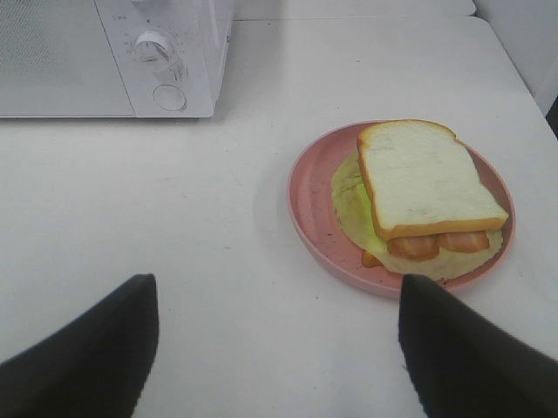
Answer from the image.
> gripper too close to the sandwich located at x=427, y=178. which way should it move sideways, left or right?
left
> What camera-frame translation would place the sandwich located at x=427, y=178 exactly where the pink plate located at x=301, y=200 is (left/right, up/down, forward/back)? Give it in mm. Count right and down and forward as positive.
-113, 22, 42
